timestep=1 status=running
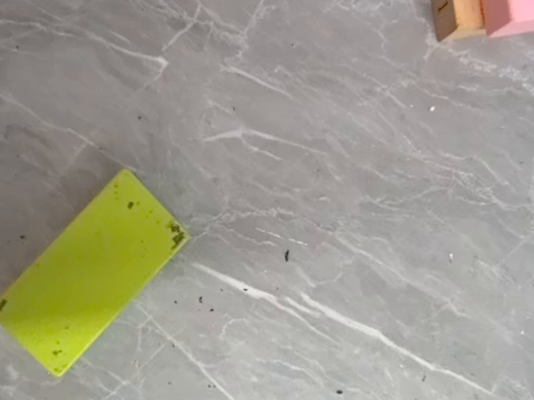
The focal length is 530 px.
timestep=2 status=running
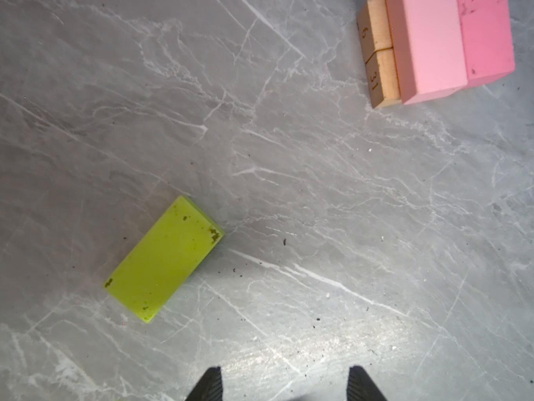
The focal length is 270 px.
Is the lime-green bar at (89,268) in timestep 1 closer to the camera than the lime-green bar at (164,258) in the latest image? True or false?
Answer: false
